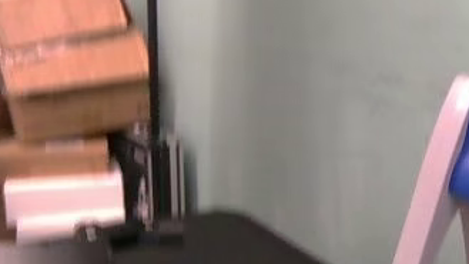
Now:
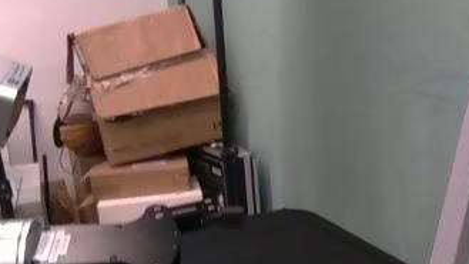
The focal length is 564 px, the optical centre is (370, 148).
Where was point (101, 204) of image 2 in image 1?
[8, 187]
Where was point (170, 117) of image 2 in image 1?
[90, 97]
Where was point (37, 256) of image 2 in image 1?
out of view
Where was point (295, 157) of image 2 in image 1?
[225, 148]
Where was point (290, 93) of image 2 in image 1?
[223, 81]
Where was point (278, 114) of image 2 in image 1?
[209, 102]
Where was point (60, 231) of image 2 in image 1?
out of view
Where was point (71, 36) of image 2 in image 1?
out of view
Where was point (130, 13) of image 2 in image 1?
out of view
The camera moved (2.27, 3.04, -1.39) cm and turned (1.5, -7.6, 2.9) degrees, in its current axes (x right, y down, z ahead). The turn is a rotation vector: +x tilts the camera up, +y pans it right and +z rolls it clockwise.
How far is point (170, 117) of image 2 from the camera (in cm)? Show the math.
Same point in image 1: (90, 97)
Lens distortion: small
Without the rotation = (90, 97) rotated by (-1.5, 7.6, -2.9) degrees = (177, 126)
Parallax in y = 126 - 117 = 9 px, too small to triangulate
Depth ≈ 179.0 cm
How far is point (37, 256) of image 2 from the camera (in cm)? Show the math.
Same point in image 1: out of view, so can't triangulate
Depth ≈ 38.8 cm
